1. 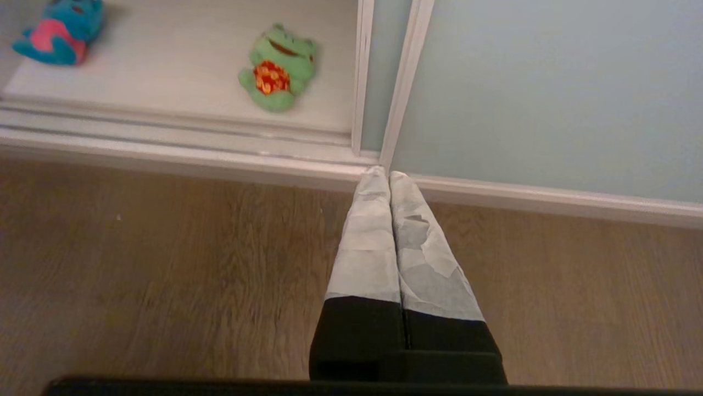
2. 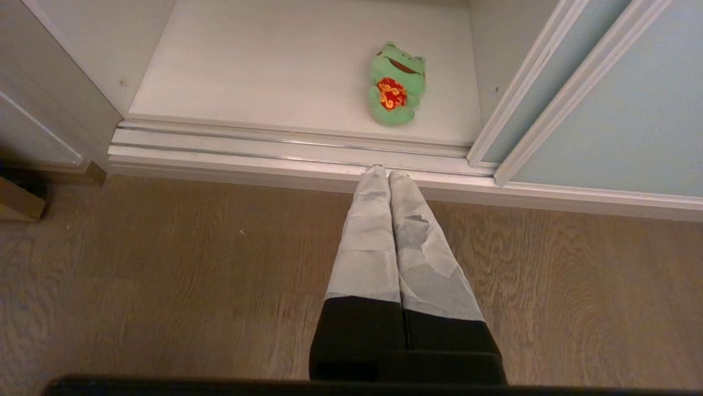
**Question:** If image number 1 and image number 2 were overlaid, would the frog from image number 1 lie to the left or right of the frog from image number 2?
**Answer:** left

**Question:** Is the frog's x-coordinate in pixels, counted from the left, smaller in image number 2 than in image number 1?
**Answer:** no

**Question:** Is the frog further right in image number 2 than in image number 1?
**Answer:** yes

